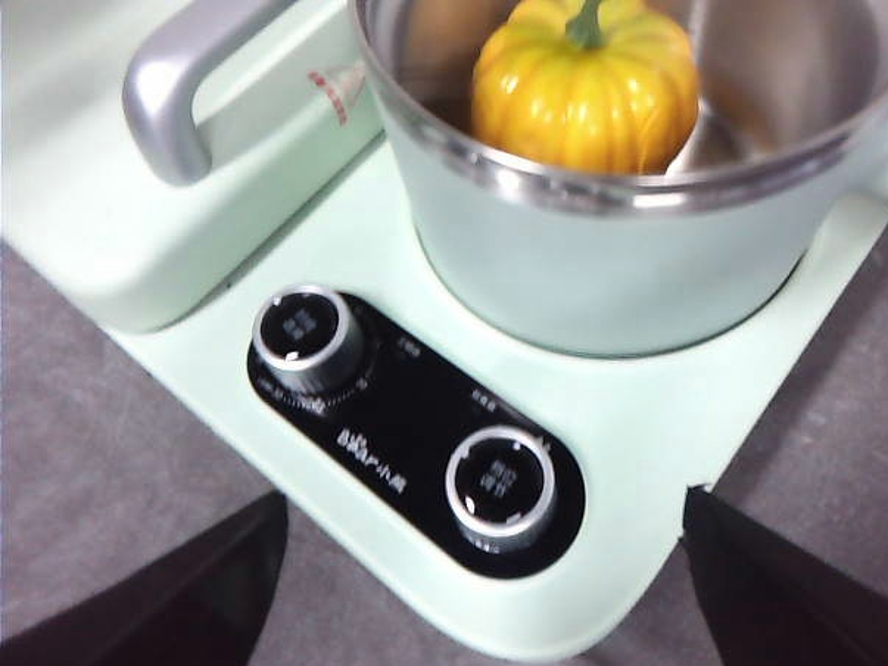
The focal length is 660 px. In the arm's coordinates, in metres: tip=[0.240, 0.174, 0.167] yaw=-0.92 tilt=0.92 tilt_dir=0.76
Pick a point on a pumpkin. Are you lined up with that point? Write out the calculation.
Pumpkin: pixel (583, 84)
Where the gripper would land, going straight down: (524, 601)
Gap right in the image ≈ 0.028 m
Gap up in the image ≈ 0.144 m
Image right, in the arm's axes = (cos(yaw), sin(yaw)) = (cos(-0.92), sin(-0.92)) = (0.606, -0.796)
Image up, in the arm's axes = (-sin(yaw), cos(yaw)) = (0.796, 0.606)
Move = gap right × image right + gap up × image up = 0.028 × (0.606, -0.796) + 0.144 × (0.796, 0.606) = (0.132, 0.065) m
Goal = tip + move = (0.240, 0.174) + (0.132, 0.065) = (0.372, 0.239) m
Distance to move = √(0.132² + 0.065²) = 0.147 m
Lined up (within 0.02 m)? 0.147 ≥ 0.02, so no
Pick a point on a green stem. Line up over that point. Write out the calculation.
Green stem: pixel (583, 30)
Where the gripper would land, going straight down: (524, 601)
Gap right in the image ≈ 0.029 m
Gap up in the image ≈ 0.164 m
Image right, in the arm's axes = (cos(yaw), sin(yaw)) = (cos(-0.92), sin(-0.92)) = (0.606, -0.796)
Image up, in the arm's axes = (-sin(yaw), cos(yaw)) = (0.796, 0.606)
Move = gap right × image right + gap up × image up = 0.029 × (0.606, -0.796) + 0.164 × (0.796, 0.606) = (0.148, 0.076) m
Goal = tip + move = (0.240, 0.174) + (0.148, 0.076) = (0.388, 0.250) m
Distance to move = √(0.148² + 0.076²) = 0.166 m
Lined up to begin with (within 0.02 m)? 0.166 ≥ 0.02, so no
